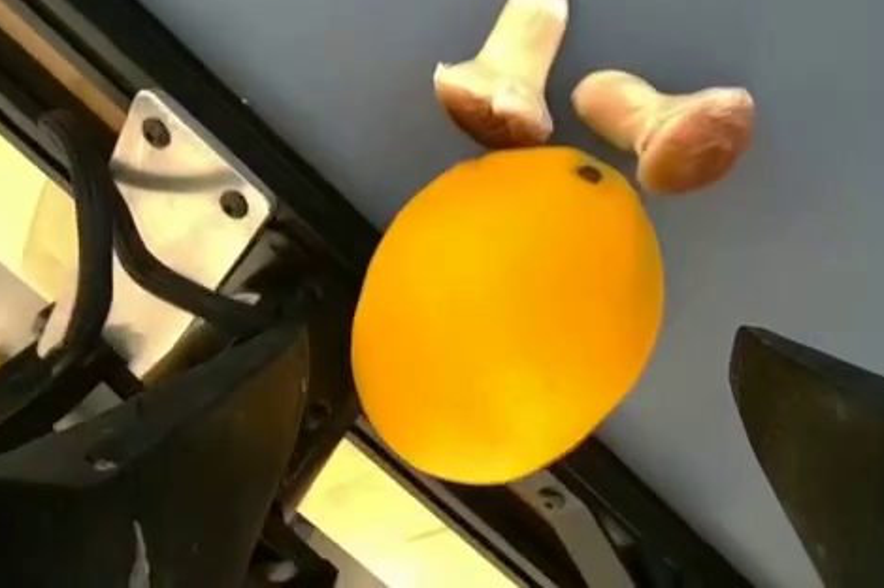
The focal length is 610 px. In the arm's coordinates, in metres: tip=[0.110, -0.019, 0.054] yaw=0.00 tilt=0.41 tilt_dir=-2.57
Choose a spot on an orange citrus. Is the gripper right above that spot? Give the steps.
Orange citrus: pixel (511, 313)
Going straight down, the gripper lands at: (519, 331)
Gap right in the image ≈ -0.002 m
Gap up in the image ≈ 0.003 m
Image right, in the arm's axes = (cos(yaw), sin(yaw)) = (cos(0.00), sin(0.00)) = (1.000, 0.000)
Image up, in the arm's axes = (-sin(yaw), cos(yaw)) = (0.000, 1.000)
Move = gap right * image right + gap up * image up = -0.002 * (1.000, 0.000) + 0.003 * (0.000, 1.000) = (-0.002, 0.003) m
New position = tip + move = (0.110, -0.019) + (-0.002, 0.003) = (0.108, -0.016) m
Distance to move = sqrt((-0.002)^2 + 0.003^2) = 0.004 m
Lined up (within 0.02 m)? 0.004 < 0.02, so yes
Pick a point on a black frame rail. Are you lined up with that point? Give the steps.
Black frame rail: pixel (238, 121)
Going straight down, the gripper lands at: (519, 331)
Gap right in the image ≈ -0.109 m
Gap up in the image ≈ 0.008 m
Image right, in the arm's axes = (cos(yaw), sin(yaw)) = (cos(0.00), sin(0.00)) = (1.000, 0.000)
Image up, in the arm's axes = (-sin(yaw), cos(yaw)) = (0.000, 1.000)
Move = gap right * image right + gap up * image up = -0.109 * (1.000, 0.000) + 0.008 * (0.000, 1.000) = (-0.109, 0.008) m
New position = tip + move = (0.110, -0.019) + (-0.109, 0.008) = (0.001, -0.011) m
Distance to move = sqrt((-0.109)^2 + 0.008^2) = 0.109 m
Lined up (within 0.02 m)? 0.109 >= 0.02, so no
